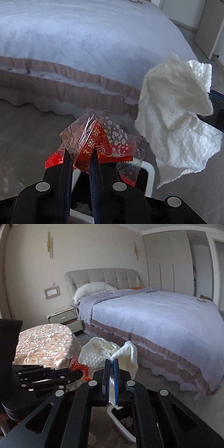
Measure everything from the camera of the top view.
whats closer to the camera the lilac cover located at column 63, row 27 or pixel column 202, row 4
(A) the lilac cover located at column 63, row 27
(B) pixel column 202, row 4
(A)

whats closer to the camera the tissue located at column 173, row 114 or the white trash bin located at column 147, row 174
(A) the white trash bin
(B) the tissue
(B)

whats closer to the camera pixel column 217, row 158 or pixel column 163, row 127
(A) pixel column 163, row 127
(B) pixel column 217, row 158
(A)

